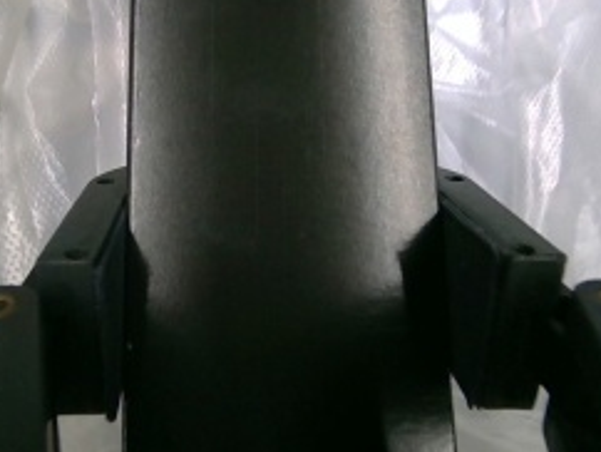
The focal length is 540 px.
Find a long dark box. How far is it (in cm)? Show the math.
Location: (276, 167)
Opposite edges: (130, 166), (433, 166)
Size in pixels = 433 - 130 = 303 px
Real size ≈ 4.5 cm
Depth = focal length × real size / size in pixels = 540 × 4.5 / 303 = 8.0 cm
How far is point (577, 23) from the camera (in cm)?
14.9
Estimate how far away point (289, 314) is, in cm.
7.5
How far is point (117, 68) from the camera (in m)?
0.14
